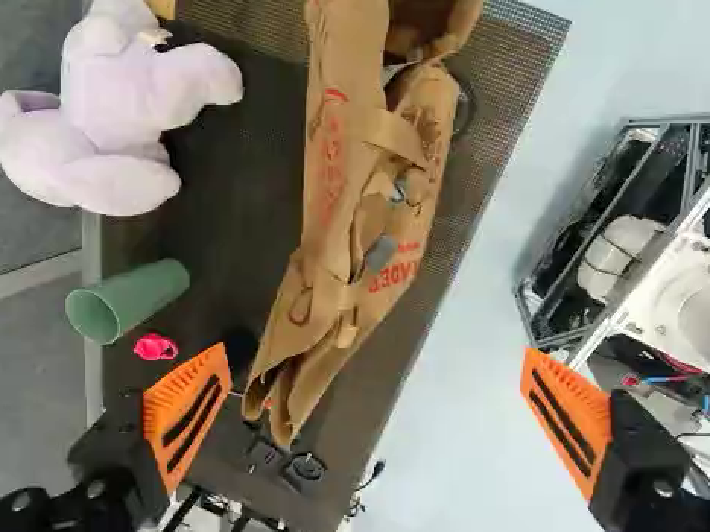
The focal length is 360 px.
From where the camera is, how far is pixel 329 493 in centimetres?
79.7

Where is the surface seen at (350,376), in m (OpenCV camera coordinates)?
(-0.008, 0.203, 0.659)

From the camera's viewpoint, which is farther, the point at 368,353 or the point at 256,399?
the point at 368,353

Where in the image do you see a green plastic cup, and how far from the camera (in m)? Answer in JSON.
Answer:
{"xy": [126, 301], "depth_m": 0.544}

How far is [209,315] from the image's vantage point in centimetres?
69.5

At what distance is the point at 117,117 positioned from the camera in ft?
1.518

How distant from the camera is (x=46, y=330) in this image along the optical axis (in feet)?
2.246

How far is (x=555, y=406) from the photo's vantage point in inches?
5.54

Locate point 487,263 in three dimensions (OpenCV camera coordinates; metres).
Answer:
(0.430, -0.006, 1.158)

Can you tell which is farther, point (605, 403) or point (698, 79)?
point (698, 79)

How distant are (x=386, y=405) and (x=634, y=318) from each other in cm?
44.6

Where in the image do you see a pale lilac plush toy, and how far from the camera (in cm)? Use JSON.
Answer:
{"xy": [119, 104], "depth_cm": 45.4}

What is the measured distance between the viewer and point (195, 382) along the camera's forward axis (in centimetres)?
14.9

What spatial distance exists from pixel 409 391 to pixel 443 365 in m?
0.189

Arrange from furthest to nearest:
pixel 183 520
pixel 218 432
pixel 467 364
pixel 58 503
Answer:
pixel 467 364 > pixel 183 520 > pixel 218 432 > pixel 58 503

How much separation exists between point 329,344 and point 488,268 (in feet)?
3.275

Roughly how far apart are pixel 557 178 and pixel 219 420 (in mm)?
1072

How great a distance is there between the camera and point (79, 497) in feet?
0.339

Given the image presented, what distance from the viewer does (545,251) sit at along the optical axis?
3.452 feet
